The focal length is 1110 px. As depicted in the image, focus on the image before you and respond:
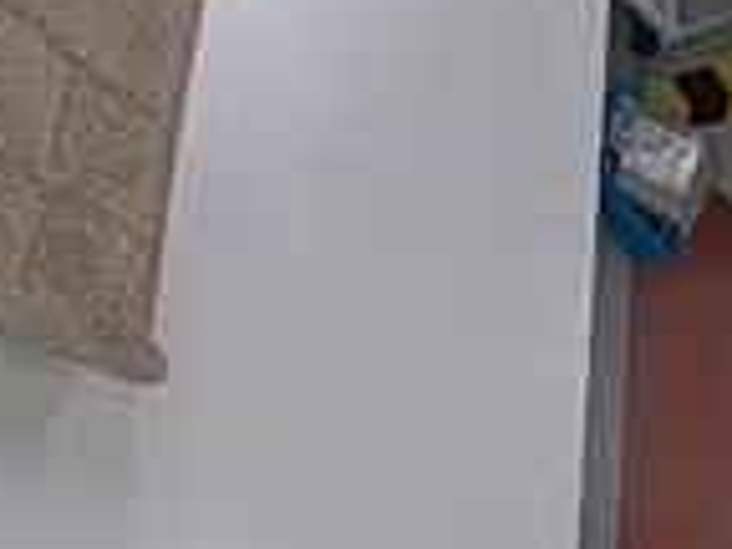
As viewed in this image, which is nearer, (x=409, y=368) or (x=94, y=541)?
(x=94, y=541)

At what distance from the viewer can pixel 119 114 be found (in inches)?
9.76

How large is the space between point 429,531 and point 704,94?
6.936ft

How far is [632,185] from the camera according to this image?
82.78 inches

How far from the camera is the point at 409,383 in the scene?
32.8 cm

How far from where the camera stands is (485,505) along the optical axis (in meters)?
0.349

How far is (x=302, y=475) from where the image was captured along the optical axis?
28.8cm

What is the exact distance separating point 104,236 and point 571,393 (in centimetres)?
21.0

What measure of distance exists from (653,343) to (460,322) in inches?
78.48

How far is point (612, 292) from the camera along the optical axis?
2.158 m

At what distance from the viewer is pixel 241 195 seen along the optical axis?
28.7 cm

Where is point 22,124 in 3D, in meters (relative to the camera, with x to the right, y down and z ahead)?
(-0.072, -0.031, 0.229)

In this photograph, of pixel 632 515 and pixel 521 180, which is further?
pixel 632 515

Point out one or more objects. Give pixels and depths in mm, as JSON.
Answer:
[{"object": "towel", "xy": [17, 48], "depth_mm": 230}]

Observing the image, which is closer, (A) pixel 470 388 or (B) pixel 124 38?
(B) pixel 124 38

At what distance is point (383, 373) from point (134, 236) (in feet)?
0.329

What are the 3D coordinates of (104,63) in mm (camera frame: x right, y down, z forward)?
(-59, -47, 247)

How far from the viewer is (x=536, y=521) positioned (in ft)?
1.214
